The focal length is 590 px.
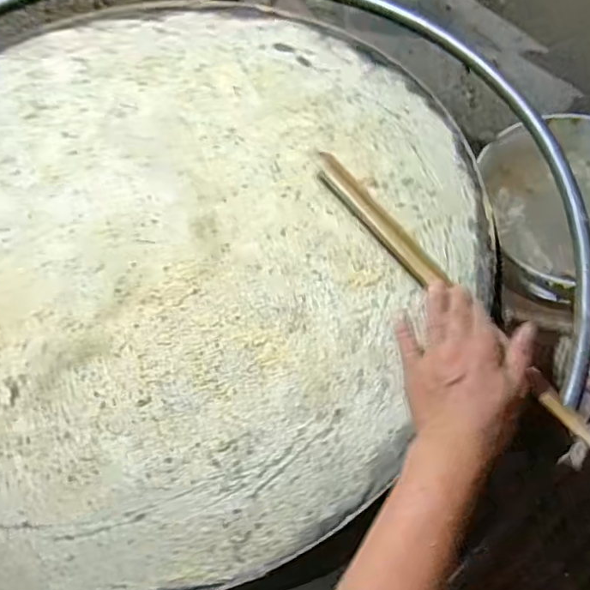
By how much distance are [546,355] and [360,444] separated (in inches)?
12.18

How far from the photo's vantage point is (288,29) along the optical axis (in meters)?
0.713

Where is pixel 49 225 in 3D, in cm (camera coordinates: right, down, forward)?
(-22.3, -5.9, 61.9)

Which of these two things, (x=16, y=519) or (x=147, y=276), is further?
(x=147, y=276)

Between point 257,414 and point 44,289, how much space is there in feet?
0.762

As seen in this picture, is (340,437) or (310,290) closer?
(340,437)

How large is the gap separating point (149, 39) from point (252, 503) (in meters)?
0.528

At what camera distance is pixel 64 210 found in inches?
24.64

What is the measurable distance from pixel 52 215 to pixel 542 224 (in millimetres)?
631

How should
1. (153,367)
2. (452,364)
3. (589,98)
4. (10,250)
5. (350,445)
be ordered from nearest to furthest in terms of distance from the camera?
1. (452,364)
2. (350,445)
3. (153,367)
4. (10,250)
5. (589,98)

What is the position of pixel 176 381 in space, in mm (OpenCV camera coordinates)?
(-96, 76, 521)

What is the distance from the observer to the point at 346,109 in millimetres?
645

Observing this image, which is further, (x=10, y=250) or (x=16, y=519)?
(x=10, y=250)

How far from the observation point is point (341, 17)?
3.186 feet

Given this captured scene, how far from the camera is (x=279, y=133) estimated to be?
25.19 inches

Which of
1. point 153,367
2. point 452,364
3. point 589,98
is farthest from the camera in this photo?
point 589,98

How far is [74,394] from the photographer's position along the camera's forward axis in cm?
53.1

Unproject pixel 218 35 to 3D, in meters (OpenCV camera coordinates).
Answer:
(-0.076, -0.280, 0.721)

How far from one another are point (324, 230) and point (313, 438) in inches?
7.87

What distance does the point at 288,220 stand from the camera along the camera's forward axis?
1.915 feet

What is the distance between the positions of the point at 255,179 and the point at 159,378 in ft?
0.711

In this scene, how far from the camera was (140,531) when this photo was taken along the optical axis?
0.466 meters

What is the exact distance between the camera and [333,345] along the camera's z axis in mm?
513
